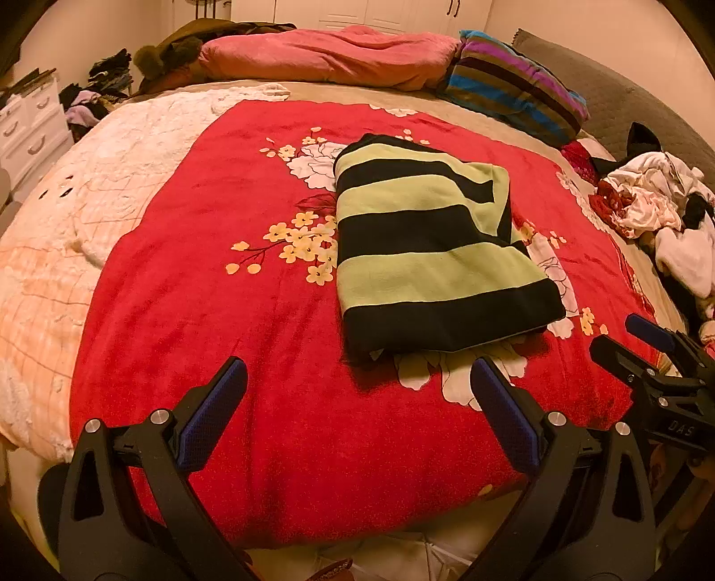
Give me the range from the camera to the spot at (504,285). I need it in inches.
It's about 7.9 in away.
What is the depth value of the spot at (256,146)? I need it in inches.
That's 14.7 in.
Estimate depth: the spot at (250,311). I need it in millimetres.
212 mm from the camera.
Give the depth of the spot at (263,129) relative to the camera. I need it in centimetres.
The spot at (263,129) sits about 40.0 cm away.
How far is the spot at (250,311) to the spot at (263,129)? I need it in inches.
About 13.9 in, straight-line.
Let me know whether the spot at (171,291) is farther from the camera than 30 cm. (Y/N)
N
